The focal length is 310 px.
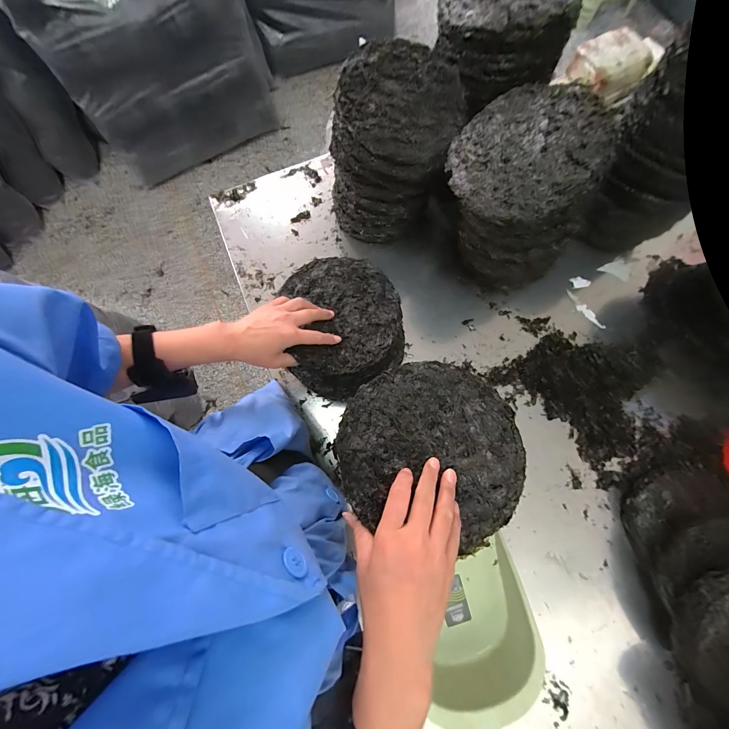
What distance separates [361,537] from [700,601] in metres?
0.546

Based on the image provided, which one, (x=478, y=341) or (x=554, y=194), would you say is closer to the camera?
(x=554, y=194)

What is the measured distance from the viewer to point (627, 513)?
1.779 feet

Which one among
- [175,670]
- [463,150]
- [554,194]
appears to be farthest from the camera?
[463,150]

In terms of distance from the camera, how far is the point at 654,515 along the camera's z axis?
0.537 m

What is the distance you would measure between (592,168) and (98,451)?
561mm

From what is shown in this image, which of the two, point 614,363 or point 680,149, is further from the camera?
point 614,363

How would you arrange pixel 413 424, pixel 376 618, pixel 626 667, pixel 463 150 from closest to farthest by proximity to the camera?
pixel 376 618, pixel 413 424, pixel 463 150, pixel 626 667

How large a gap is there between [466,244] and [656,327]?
43.2 centimetres

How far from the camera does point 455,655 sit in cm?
51.8

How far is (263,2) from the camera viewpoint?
1.711m

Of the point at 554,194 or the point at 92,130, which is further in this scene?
the point at 92,130

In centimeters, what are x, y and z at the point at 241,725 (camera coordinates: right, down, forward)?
(-6.0, 17.4, 14.9)

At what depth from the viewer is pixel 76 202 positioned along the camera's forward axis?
185.6 cm

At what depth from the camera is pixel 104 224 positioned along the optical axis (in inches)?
69.67

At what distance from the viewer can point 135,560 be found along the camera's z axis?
0.142 m

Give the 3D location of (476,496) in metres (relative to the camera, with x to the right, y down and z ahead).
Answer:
(0.116, 0.137, 0.319)

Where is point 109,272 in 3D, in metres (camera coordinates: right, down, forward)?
(-1.444, -0.519, 1.745)

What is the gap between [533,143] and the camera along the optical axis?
1.340 feet

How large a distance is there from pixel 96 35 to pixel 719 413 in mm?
2366

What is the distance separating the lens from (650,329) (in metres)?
0.634

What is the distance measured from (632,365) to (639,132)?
0.406 m

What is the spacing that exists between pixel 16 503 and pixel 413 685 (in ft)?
0.849
